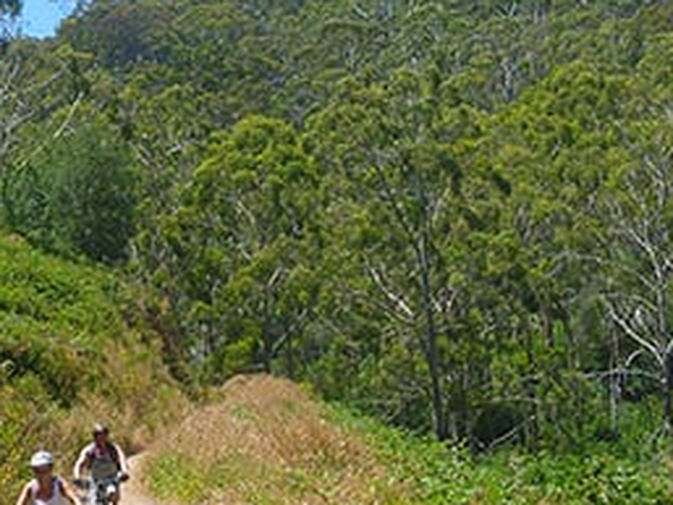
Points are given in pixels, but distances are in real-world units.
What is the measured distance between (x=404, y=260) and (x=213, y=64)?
26.1 metres

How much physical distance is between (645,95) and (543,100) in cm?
369

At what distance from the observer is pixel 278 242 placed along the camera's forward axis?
153 ft

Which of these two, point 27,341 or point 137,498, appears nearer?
point 137,498

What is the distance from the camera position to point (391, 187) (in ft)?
140

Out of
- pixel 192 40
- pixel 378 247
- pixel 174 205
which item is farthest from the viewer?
pixel 192 40

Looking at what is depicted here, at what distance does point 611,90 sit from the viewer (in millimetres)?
47181

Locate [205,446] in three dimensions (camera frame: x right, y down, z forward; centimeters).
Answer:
(-178, 266, 1863)

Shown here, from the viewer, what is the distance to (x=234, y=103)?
2473 inches

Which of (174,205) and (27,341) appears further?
(174,205)

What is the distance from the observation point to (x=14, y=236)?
34174mm

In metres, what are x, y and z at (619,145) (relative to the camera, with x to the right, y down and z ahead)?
(9.81, -3.72, 45.44)

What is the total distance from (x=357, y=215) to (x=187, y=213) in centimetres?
791

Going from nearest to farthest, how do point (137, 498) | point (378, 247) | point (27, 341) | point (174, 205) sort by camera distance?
point (137, 498) → point (27, 341) → point (378, 247) → point (174, 205)

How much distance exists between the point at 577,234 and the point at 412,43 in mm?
22668

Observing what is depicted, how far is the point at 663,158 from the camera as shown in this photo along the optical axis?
43.6 m

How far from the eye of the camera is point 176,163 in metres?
56.2

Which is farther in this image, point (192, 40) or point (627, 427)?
point (192, 40)

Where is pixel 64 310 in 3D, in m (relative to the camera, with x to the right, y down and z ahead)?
(-5.65, 1.19, 28.44)

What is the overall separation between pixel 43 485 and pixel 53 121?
45.1 meters

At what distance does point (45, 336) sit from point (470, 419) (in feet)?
74.3

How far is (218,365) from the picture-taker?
46.7 m

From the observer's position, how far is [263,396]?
28674 mm
